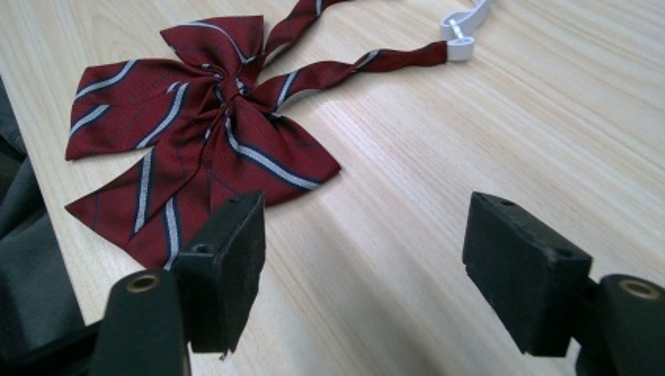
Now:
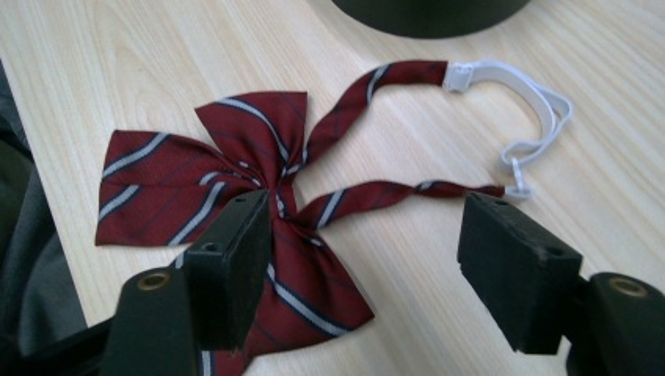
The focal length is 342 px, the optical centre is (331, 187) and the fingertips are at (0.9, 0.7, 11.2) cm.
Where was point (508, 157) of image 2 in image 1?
[447, 22]
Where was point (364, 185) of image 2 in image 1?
[316, 64]
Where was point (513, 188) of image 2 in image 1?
[455, 41]
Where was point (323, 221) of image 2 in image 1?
[282, 97]
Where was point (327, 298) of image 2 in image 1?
[293, 159]
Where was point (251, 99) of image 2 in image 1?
[211, 20]
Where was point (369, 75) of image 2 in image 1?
out of view
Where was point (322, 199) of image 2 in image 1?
[279, 79]
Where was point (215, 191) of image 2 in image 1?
[181, 92]
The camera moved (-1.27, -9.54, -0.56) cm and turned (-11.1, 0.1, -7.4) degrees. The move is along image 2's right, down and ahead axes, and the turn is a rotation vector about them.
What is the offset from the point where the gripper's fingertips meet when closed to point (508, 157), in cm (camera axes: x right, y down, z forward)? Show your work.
Match in image 1: (447, 22)
Lens distortion: small
Corrected for the turn = (447, 22) rotated by (11.1, -0.1, 7.4) degrees = (488, -50)
Disparity in y = -50 - 157 = -207 px
Pixels from centre = -50 - 187 = -237 px
Depth = (focal length * move down - pixels from centre * move ahead) / disparity = (342 * (-9.54) - (-237) * (-0.56)) / (-207) = (-3262.68 - 132.72) / (-207) = -3395.4 / (-207) = 16.4 cm
Right of the camera = (x - centre x) * depth / focal length = (508 - 331) * 16.4 / 342 = 8.5 cm
Down from the camera = (y - centre y) * depth / focal length = (157 - 187) * 16.4 / 342 = -1.4 cm
Offset = (right, down, depth) - fingertips = (8.5, -1.4, 16.4) - (0.9, 0.7, 11.2) = (7.6, -2.1, 5.2) cm
Would closing now pinch that exact spot? no
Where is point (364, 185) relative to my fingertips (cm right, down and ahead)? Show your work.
Match in image 1: (316, 64)
Lens distortion: small
Corrected for the turn = (316, 64) rotated by (11.1, -0.1, 7.4) degrees = (336, -18)
Disparity in y = -18 - 185 = -203 px
Pixels from centre = -18 - 187 = -205 px
Depth = (focal length * move down - pixels from centre * move ahead) / disparity = (342 * (-9.54) - (-205) * (-0.56)) / (-203) = (-3262.68 - 114.8) / (-203) = -3377.48 / (-203) = 16.6 cm
Right of the camera = (x - centre x) * depth / focal length = (364 - 331) * 16.6 / 342 = 1.6 cm
Down from the camera = (y - centre y) * depth / focal length = (185 - 187) * 16.6 / 342 = -0.1 cm
Offset = (right, down, depth) - fingertips = (1.6, -0.1, 16.6) - (0.9, 0.7, 11.2) = (0.7, -0.8, 5.4) cm
Would closing now pinch that exact spot? no
